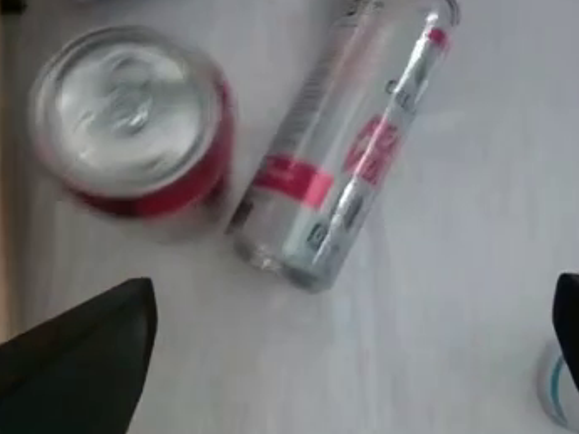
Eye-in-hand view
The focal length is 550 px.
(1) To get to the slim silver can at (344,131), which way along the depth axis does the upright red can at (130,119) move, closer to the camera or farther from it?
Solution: farther
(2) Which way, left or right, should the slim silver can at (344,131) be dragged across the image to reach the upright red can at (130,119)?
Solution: left
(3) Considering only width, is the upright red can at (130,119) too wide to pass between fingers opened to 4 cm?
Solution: yes
